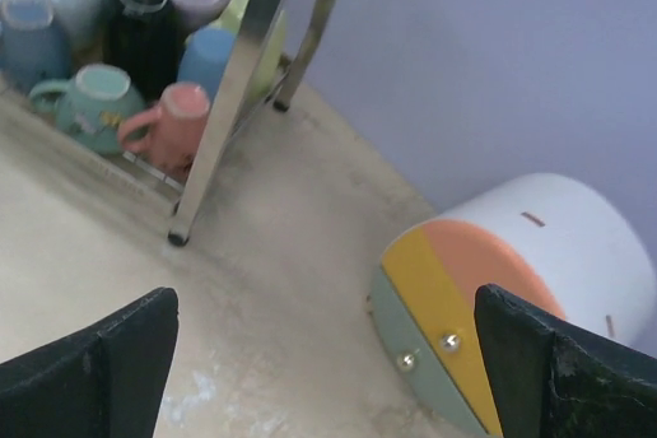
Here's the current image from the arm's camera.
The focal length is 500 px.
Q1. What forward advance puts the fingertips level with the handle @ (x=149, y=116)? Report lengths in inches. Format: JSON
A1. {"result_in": 12.7}

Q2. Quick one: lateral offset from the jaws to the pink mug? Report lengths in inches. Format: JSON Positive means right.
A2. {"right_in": -5.9}

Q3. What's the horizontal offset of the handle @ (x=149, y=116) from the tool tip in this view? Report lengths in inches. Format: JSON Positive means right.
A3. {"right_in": -6.9}

